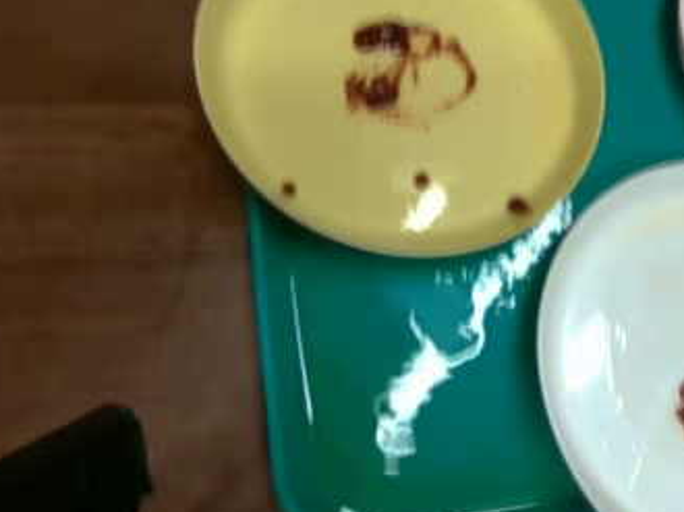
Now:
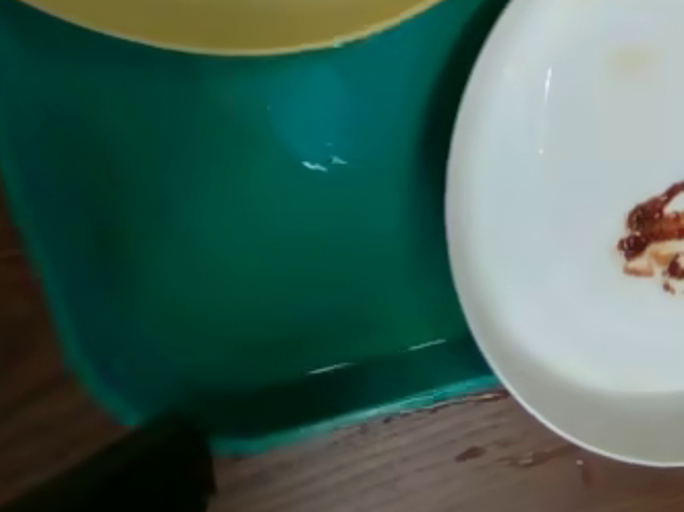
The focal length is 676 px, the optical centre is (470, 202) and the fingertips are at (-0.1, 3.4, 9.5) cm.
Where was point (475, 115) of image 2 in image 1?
[552, 318]
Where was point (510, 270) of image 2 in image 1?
[593, 428]
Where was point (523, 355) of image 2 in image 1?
[614, 503]
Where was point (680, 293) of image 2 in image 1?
out of view
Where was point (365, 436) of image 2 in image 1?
out of view
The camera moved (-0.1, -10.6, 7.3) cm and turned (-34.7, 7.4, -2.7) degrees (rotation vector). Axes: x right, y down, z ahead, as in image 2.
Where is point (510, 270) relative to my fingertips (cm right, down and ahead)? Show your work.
In image 1: (593, 428)
Lens distortion: small
Without the rotation = (593, 428) rotated by (34.7, -7.4, 2.7) degrees = (500, 8)
Disparity in y = 8 − 270 = -262 px
Pixels from centre = 8 − 202 = -194 px
Depth = (focal length × move down − pixels from centre × move ahead) / disparity = (676 × (-10.6) − (-194) × 7.3) / (-262) = (-7165.6 − (-1416.2)) / (-262) = -5749.4 / (-262) = 21.9 cm
Right of the camera = (x − centre x) × depth / focal length = (510 − 470) × 21.9 / 676 = 1.3 cm
Down from the camera = (y − centre y) × depth / focal length = (270 − 202) × 21.9 / 676 = 2.2 cm
Offset = (right, down, depth) − fingertips = (1.3, 2.2, 21.9) − (-0.1, 3.4, 9.5) = (1.4, -1.2, 12.4) cm
Would closing now pinch that exact spot? no
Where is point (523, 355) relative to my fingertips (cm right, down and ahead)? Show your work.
In image 1: (614, 503)
Lens distortion: small
Without the rotation = (614, 503) rotated by (34.7, -7.4, 2.7) degrees = (512, 76)
Disparity in y = 76 − 355 = -279 px
Pixels from centre = 76 − 202 = -126 px
Depth = (focal length × move down − pixels from centre × move ahead) / disparity = (676 × (-10.6) − (-126) × 7.3) / (-279) = (-7165.6 − (-919.8)) / (-279) = -6245.8 / (-279) = 22.4 cm
Right of the camera = (x − centre x) × depth / focal length = (523 − 470) × 22.4 / 676 = 1.8 cm
Down from the camera = (y − centre y) × depth / focal length = (355 − 202) × 22.4 / 676 = 5.1 cm
Offset = (right, down, depth) − fingertips = (1.8, 5.1, 22.4) − (-0.1, 3.4, 9.5) = (1.9, 1.7, 12.9) cm
Would closing now pinch that exact spot? no
